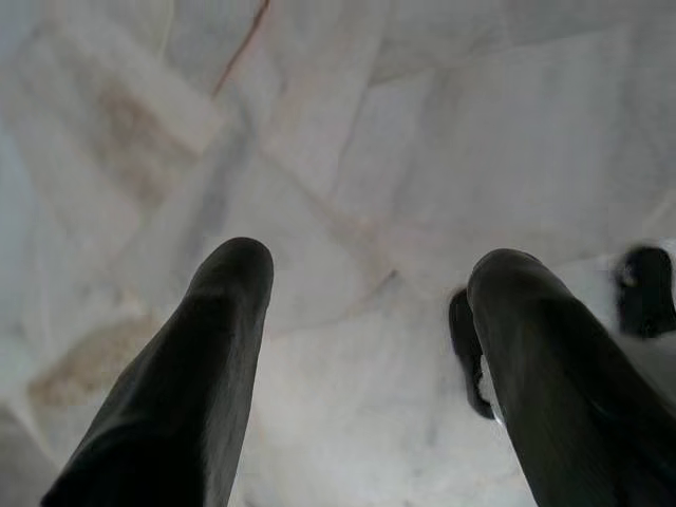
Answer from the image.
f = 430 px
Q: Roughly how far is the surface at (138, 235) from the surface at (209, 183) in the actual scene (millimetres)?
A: Around 140 millimetres.
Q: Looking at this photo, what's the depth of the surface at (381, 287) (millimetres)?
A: Approximately 651 millimetres.
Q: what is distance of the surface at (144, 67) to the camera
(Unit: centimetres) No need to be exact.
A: The camera is 66 centimetres from the surface at (144, 67).
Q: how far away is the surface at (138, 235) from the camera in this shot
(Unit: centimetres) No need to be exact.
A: Looks like 67 centimetres.
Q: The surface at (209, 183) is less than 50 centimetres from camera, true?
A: No
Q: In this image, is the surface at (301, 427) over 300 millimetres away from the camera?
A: Yes
